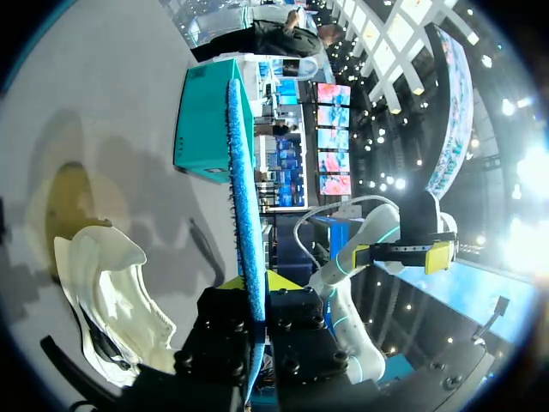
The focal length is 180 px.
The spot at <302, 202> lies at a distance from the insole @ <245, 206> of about 21.2 ft.
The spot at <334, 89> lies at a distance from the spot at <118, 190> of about 25.1 ft.
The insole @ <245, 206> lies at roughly 0.2 ft from the camera.
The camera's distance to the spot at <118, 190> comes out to 0.7 ft.
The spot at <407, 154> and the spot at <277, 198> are 15.2 ft apart.
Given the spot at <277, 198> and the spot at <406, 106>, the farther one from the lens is the spot at <277, 198>.
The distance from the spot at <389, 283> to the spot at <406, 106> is 17.8 ft.
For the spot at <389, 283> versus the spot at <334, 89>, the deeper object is the spot at <334, 89>.
